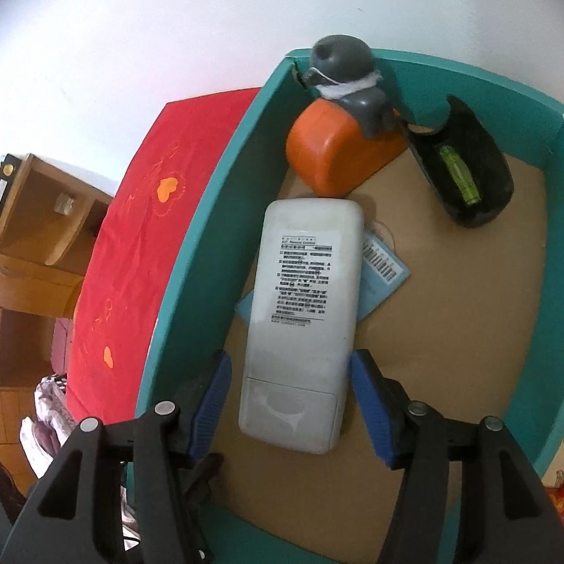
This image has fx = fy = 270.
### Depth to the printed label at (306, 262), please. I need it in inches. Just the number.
5.2

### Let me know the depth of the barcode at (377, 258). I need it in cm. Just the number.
13.9

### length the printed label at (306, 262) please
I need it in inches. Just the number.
1.7

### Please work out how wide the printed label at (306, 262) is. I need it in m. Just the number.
0.026

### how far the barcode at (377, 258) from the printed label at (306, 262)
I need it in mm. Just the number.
39

